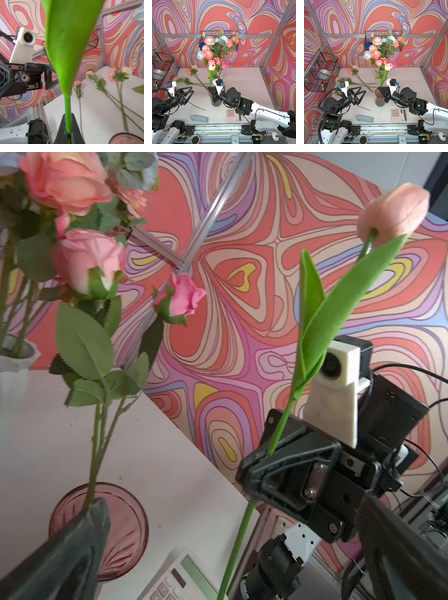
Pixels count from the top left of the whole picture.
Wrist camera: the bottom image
Would you mind estimating how wide the peach tulip at (x=394, y=212) is?
A) 57 mm
B) 29 mm
C) 112 mm
D) 15 mm
Answer: B)
Can you tell how far the peach tulip at (x=394, y=212) is from the camera?
A) 297 mm
B) 541 mm
C) 89 mm
D) 163 mm
Answer: D)
